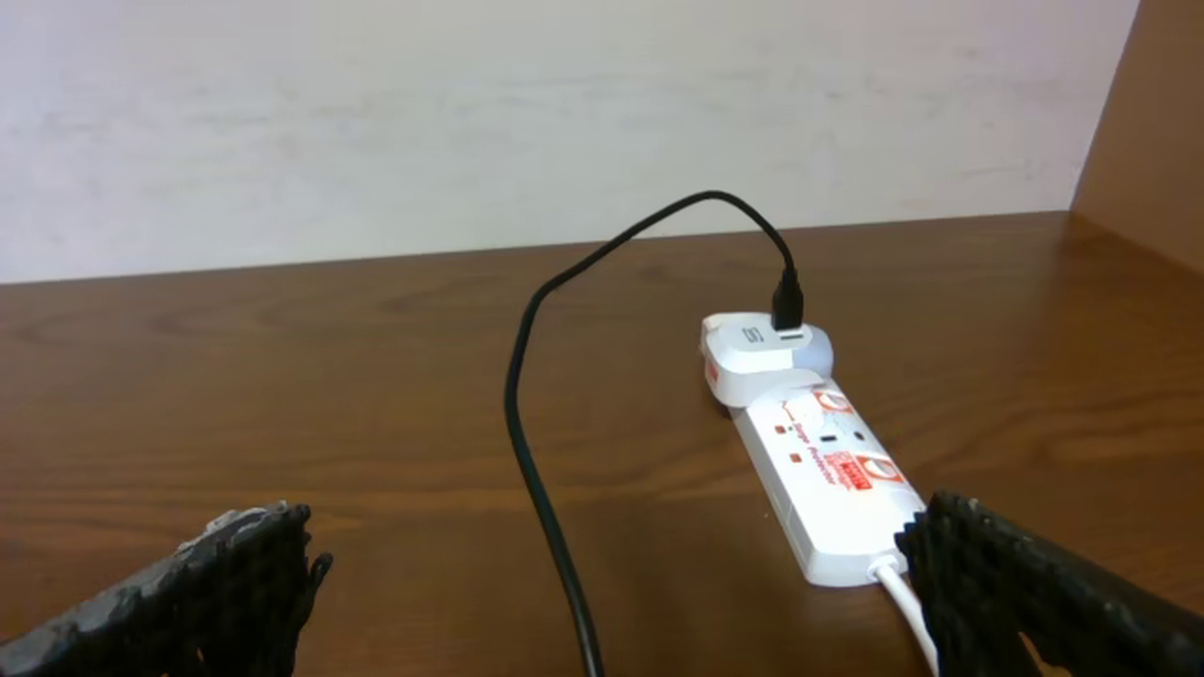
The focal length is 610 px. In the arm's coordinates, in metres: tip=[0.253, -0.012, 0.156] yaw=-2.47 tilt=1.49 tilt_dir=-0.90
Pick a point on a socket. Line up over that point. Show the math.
Socket: at (819, 461)
Where the gripper would land: below the image
Error right in the image ≈ 0.104 m
Error up in the image ≈ 0.171 m
Image right, in the arm's axes = (cos(yaw), sin(yaw)) = (cos(-2.47), sin(-2.47)) = (-0.783, -0.622)
Image up, in the arm's axes = (-sin(yaw), cos(yaw)) = (0.622, -0.783)
Move = error right · image right + error up · image up = 0.104 · (-0.783, -0.622) + 0.171 · (0.622, -0.783) = (0.025, -0.199) m
Goal = tip + move = (0.253, -0.012) + (0.025, -0.199) = (0.278, -0.211) m
Length of the move = √(0.025² + (-0.199)²) = 0.201 m
Lined up before the move (within 0.02 m)? 0.201 ≥ 0.02, so no
